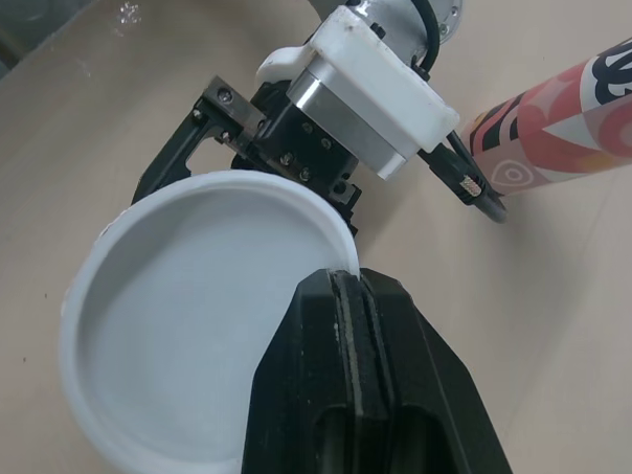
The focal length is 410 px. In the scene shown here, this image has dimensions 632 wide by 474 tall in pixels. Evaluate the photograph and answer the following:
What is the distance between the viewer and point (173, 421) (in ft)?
0.30

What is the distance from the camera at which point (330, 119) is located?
123 mm

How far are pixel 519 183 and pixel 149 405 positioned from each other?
272 mm

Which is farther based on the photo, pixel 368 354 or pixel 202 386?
pixel 202 386

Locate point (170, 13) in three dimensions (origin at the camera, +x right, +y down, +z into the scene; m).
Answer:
(-0.079, -0.121, 0.220)

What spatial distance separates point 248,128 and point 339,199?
0.152 ft

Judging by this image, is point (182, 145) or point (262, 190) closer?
point (262, 190)

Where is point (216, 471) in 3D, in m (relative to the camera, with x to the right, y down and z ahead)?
(-0.022, 0.051, 0.087)

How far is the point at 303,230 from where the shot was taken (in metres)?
0.10

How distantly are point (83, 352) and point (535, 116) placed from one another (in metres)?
0.27

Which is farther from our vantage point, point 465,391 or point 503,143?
point 503,143

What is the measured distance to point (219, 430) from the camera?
93 mm

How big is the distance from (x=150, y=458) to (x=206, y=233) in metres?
0.05

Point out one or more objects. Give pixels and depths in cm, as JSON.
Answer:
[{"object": "white lid", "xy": [182, 324], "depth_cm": 9.6}]

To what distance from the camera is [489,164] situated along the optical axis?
0.956 ft

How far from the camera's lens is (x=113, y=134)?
0.20 meters

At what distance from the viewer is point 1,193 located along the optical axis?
0.18 metres

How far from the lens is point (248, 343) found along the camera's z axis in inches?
3.87
